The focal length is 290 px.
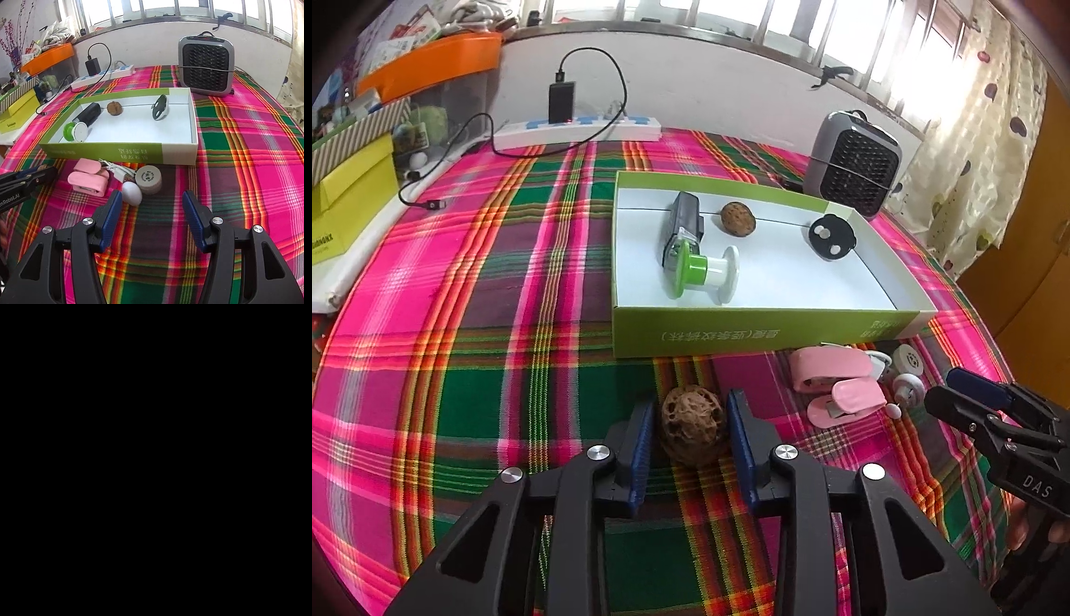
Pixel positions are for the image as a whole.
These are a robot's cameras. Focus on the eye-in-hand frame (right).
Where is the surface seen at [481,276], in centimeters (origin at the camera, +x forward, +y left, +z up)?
(15.2, 13.5, 2.9)

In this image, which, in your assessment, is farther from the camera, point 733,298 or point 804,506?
point 733,298

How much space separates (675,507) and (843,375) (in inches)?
3.99

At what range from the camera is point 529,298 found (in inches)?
5.90

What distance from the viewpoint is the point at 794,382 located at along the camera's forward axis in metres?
0.140

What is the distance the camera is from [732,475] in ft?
0.368

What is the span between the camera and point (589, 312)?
15.2 cm

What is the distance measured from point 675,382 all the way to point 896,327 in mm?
160

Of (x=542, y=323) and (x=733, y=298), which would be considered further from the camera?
(x=733, y=298)

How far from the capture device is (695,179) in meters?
0.215

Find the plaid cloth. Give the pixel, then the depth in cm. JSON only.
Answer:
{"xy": [478, 332], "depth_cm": 12.9}

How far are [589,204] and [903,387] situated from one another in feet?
0.890

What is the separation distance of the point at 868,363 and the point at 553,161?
0.367 meters

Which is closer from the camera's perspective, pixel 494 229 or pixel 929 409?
pixel 929 409

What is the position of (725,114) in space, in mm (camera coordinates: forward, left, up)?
(484, -71, 422)

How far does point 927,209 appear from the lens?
0.569m

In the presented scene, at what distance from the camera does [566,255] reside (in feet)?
0.579

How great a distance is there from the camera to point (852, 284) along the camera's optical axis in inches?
8.76

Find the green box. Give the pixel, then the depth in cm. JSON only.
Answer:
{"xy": [739, 332], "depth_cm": 13.6}

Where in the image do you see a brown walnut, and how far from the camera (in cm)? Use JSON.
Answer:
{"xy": [694, 427], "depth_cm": 9.9}
